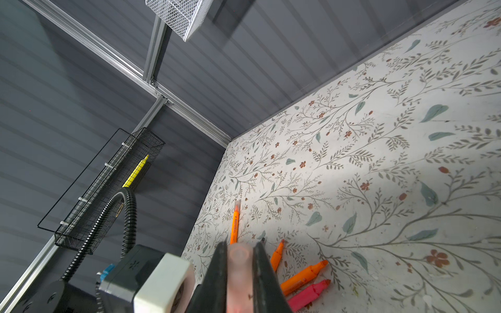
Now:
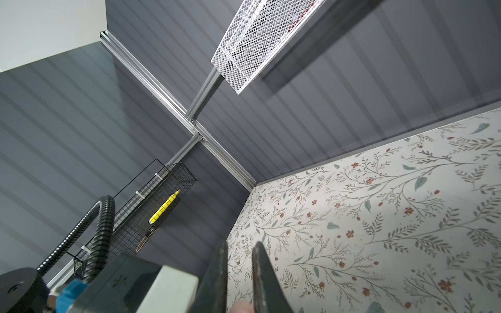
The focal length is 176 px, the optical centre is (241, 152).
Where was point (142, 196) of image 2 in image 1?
[112, 167]
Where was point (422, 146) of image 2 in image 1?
[366, 73]
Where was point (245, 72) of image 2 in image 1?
[185, 12]
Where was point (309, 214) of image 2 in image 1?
[273, 156]
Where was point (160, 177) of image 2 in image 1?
[128, 146]
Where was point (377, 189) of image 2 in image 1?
[327, 121]
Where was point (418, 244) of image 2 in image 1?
[351, 159]
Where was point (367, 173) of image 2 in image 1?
[320, 108]
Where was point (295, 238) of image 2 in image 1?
[261, 178]
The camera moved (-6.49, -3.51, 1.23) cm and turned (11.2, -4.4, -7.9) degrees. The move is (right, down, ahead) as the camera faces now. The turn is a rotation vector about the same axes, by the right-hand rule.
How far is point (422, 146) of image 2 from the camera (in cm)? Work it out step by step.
Match in image 1: (366, 73)
Lens distortion: small
Without the rotation = (366, 73) rotated by (-11.2, 4.4, 7.9) degrees = (387, 126)
Parallax in x = 387 − 422 = -35 px
Pixels from centre = 387 − 241 = 146 px
Depth = (focal length × move right − pixels from centre × move ahead) / parallax = (176 × (-6.49) − 146 × 1.23) / (-35) = (-1142.24 − 179.58) / (-35) = -1321.82 / (-35) = 37.8 cm
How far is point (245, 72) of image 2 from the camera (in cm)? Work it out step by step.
Match in image 1: (185, 12)
Lens distortion: small, but non-square pixels can throw off triangulation
Depth ≈ 42.3 cm
